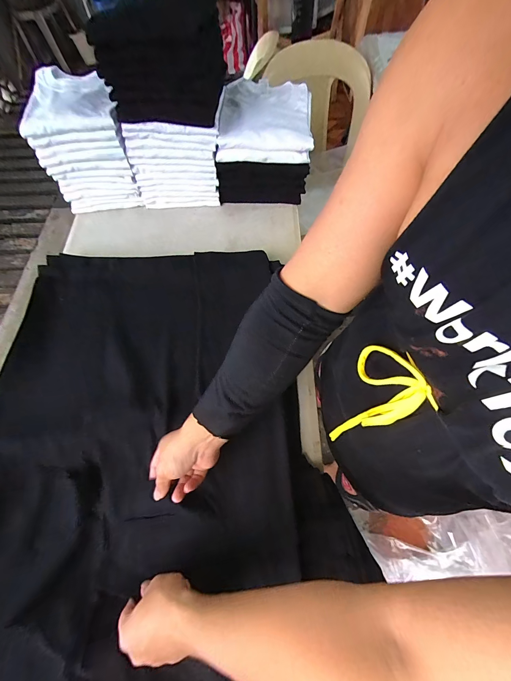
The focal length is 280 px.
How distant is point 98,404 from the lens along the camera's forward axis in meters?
0.505

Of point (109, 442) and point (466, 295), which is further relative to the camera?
point (109, 442)

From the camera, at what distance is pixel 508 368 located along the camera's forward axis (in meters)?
0.158

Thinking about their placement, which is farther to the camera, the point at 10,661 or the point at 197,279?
the point at 197,279

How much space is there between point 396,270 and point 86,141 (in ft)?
2.412

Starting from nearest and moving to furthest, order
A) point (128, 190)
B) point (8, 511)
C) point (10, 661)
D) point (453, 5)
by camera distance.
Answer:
point (453, 5) < point (10, 661) < point (8, 511) < point (128, 190)

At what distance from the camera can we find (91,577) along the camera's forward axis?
39.4cm

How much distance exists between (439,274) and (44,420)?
60.2 centimetres

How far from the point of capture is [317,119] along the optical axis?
1.236 m

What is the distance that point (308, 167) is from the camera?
2.225 ft

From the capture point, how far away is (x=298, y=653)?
0.683 ft

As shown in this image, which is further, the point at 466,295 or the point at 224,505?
the point at 224,505

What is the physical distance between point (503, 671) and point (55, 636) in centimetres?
49.0

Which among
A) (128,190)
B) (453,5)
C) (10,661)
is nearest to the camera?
(453,5)

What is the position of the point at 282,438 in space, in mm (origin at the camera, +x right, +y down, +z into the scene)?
(46, 170, 484)

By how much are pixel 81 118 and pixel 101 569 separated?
2.693 ft

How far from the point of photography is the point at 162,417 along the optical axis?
48.6 centimetres

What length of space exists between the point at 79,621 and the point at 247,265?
2.071ft

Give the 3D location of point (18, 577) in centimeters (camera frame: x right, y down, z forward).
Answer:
(-34.2, 34.2, 40.4)

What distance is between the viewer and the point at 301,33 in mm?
1139

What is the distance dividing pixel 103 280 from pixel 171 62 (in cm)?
43.9

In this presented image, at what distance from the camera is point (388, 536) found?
1.081 metres

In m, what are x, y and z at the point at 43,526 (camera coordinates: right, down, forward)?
(-0.328, 0.288, 0.433)
